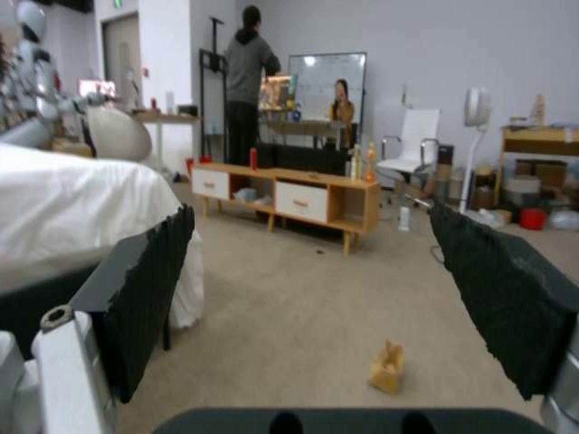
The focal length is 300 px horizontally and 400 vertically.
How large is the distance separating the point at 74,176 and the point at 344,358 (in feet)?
3.23

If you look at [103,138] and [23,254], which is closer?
[23,254]

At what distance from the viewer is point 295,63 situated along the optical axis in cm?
496.9

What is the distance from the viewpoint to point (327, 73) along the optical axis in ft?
15.51

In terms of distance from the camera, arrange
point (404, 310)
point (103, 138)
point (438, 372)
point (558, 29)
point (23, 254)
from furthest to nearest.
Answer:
point (558, 29), point (103, 138), point (404, 310), point (438, 372), point (23, 254)

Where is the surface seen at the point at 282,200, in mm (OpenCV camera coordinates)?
(-77, -84, 2230)

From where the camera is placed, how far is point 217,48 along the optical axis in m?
4.32

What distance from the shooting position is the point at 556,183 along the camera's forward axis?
3423 mm

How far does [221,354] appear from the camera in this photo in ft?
3.59

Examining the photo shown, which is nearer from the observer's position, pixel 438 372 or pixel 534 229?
pixel 438 372

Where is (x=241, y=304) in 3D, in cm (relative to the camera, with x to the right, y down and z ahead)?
(-24.8, 32.4, 141.4)

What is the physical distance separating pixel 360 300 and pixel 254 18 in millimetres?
2508

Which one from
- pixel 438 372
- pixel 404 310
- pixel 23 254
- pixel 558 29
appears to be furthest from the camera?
pixel 558 29

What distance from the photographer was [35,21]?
2186 millimetres

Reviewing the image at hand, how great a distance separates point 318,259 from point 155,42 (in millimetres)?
3664

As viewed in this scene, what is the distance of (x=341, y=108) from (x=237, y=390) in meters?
3.29

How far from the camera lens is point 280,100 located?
353.0cm

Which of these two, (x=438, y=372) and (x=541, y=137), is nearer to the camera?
(x=438, y=372)

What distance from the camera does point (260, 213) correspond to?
291.3 centimetres

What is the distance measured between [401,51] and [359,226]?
3.25 m

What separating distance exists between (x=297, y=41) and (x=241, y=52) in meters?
2.45

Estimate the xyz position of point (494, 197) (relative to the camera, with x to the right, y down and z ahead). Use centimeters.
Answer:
(223.5, -14.4, 324.2)

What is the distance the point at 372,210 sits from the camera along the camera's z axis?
2.02m
